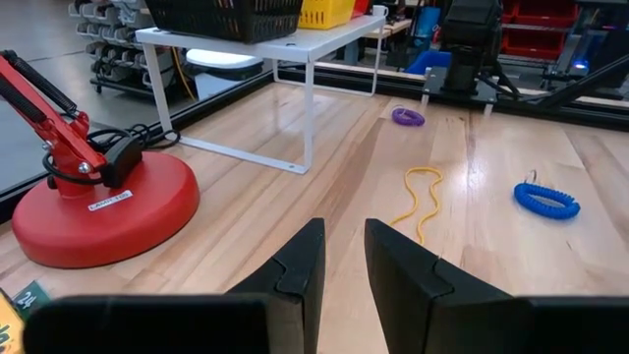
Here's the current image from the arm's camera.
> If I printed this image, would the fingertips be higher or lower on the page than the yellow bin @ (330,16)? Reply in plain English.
The fingertips are lower in the image.
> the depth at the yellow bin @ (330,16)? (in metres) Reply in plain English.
The depth of the yellow bin @ (330,16) is 0.382 m.
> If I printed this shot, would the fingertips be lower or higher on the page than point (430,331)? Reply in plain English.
In the shot, the fingertips appear higher than point (430,331).
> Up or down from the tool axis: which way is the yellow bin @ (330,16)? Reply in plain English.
In the end effector's frame, pointing straight at the yellow bin @ (330,16) requires the gripper to move up.
